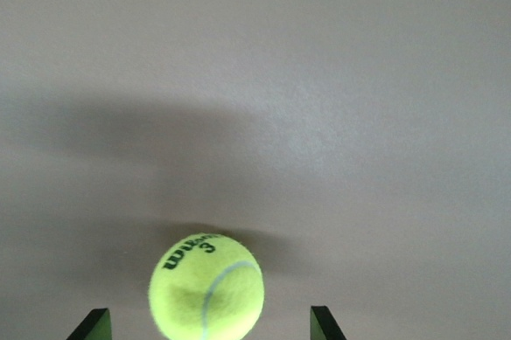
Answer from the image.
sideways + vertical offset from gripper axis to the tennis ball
left: 0.3 cm; up: 0.9 cm
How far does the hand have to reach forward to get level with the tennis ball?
about 1.2 cm
